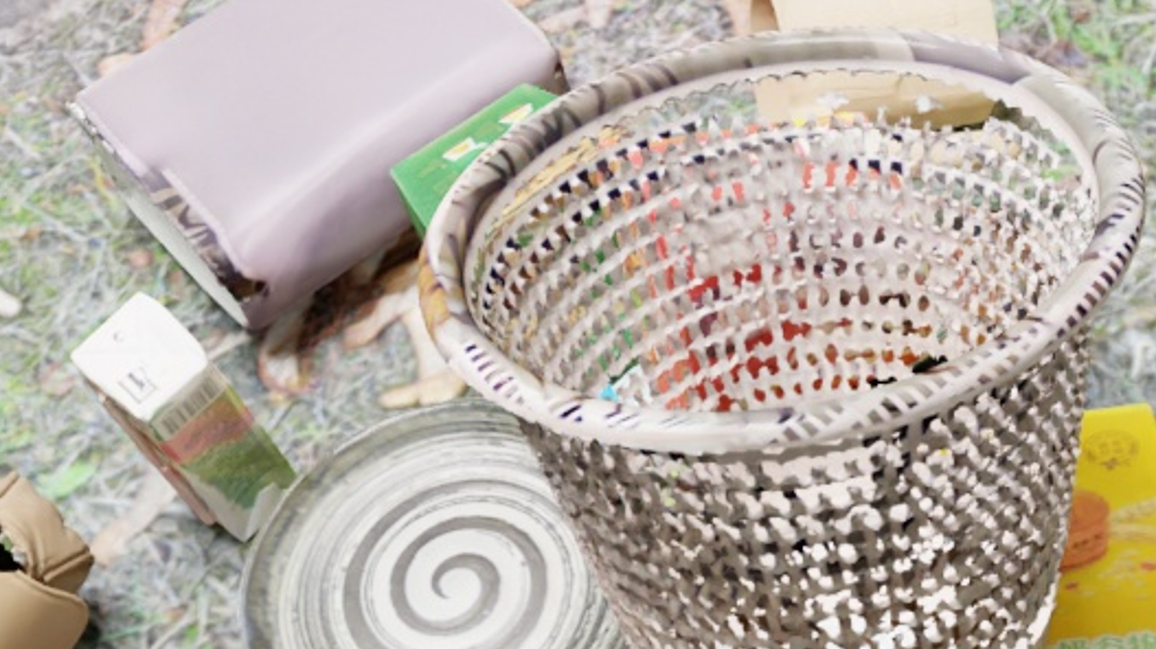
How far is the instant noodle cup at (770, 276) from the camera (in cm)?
82.7
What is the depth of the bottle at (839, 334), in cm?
89.8
